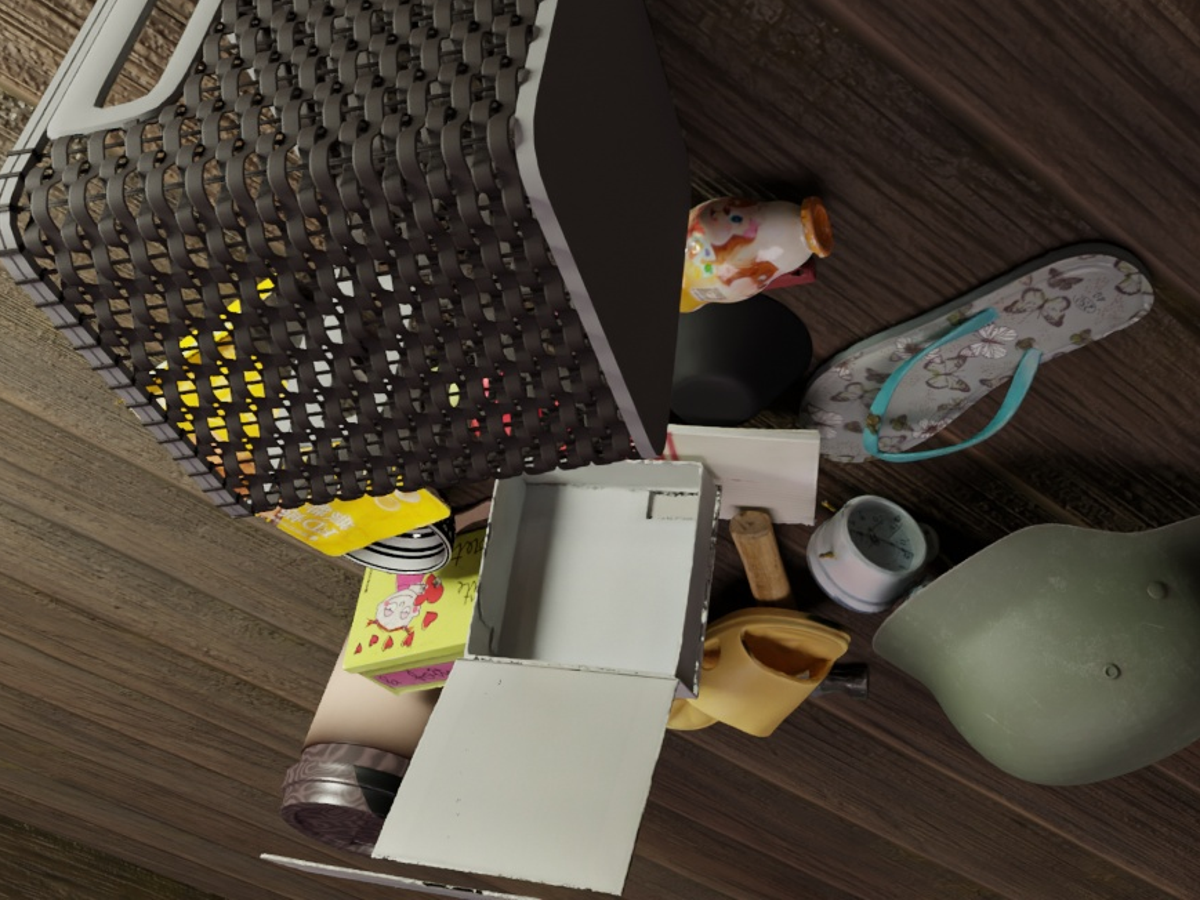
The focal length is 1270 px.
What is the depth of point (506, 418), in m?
0.932
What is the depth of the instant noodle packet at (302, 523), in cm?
97.6
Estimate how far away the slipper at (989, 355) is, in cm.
81.6
